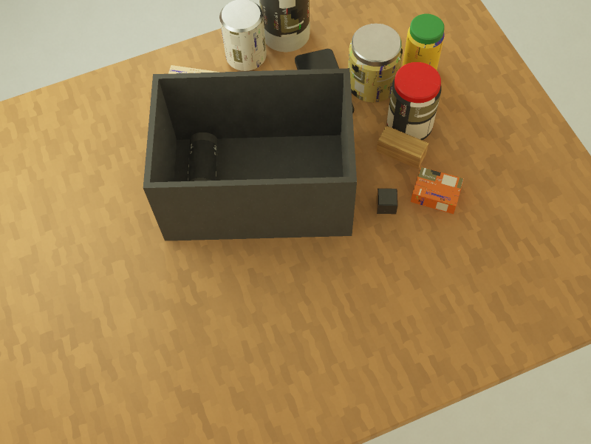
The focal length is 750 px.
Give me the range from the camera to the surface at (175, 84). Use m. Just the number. 1.16
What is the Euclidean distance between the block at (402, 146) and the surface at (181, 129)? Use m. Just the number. 0.37
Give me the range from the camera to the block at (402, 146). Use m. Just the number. 1.23
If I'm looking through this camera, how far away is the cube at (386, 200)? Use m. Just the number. 1.19
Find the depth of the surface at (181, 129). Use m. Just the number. 1.26
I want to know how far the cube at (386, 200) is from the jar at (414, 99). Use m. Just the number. 0.16
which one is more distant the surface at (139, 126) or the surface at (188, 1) surface at (188, 1)
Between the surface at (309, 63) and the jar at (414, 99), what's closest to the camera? jar at (414, 99)
